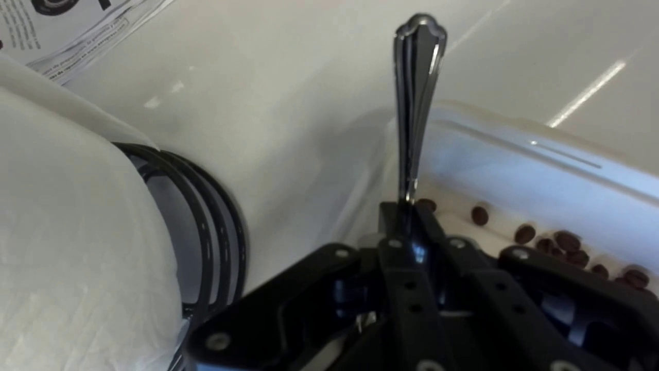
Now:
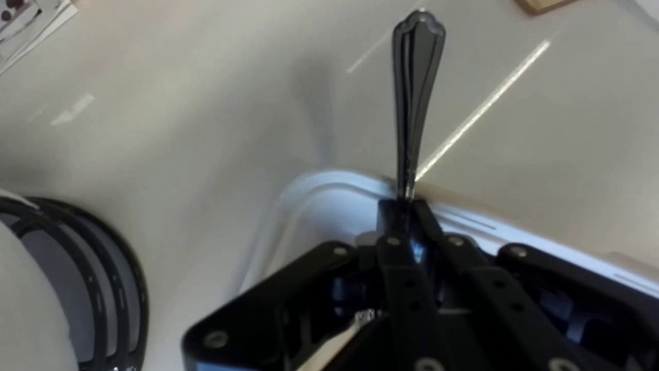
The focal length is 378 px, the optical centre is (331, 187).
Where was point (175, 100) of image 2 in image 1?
[286, 73]
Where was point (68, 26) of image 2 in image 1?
[197, 6]
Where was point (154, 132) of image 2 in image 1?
[265, 101]
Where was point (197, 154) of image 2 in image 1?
[304, 124]
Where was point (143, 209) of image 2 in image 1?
[250, 171]
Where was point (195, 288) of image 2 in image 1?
[293, 249]
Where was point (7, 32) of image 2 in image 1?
[147, 9]
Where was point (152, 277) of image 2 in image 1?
[253, 235]
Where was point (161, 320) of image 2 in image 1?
[259, 276]
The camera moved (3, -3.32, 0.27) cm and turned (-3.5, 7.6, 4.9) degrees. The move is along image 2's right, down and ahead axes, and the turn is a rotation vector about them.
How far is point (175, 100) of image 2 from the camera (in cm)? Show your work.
Match in image 1: (286, 73)
Lens distortion: small
Without the rotation = (286, 73) rotated by (3.5, -7.6, -4.9) degrees = (221, 51)
Shift in y = 51 - 100 = -49 px
Pixels from centre = 51 - 187 = -136 px
Depth = (focal length × move down - pixels from centre × move ahead) / shift = (378 × (-3.32) - (-136) × 0.27) / (-49) = (-1254.96 - (-36.72)) / (-49) = -1218.24 / (-49) = 24.9 cm
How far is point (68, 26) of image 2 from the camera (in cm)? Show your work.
Match in image 1: (197, 6)
Lens distortion: small
Without the rotation = (197, 6) rotated by (3.5, -7.6, -4.9) degrees = (114, -20)
Shift in x = 114 - 68 = 46 px
Pixels from centre = 114 - 331 = -217 px
Depth = (focal length × move right - pixels from centre × move ahead) / shift = (378 × 3 - (-217) × 0.27) / 46 = (1134 - (-58.59)) / 46 = 1192.59 / 46 = 25.9 cm
